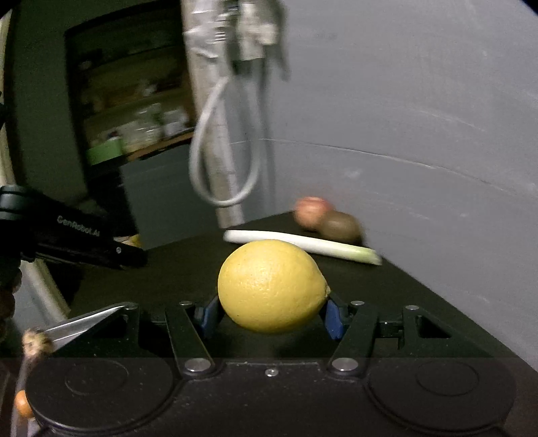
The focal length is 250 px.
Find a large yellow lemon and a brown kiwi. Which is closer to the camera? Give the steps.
Large yellow lemon: pixel (273, 287), depth ≈ 11.5 cm
Brown kiwi: pixel (339, 226), depth ≈ 36.5 cm
Comparison: 11.5 < 36.5
Answer: large yellow lemon
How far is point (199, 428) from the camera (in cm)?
3.5
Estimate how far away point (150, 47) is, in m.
1.382
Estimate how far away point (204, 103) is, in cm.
64.1
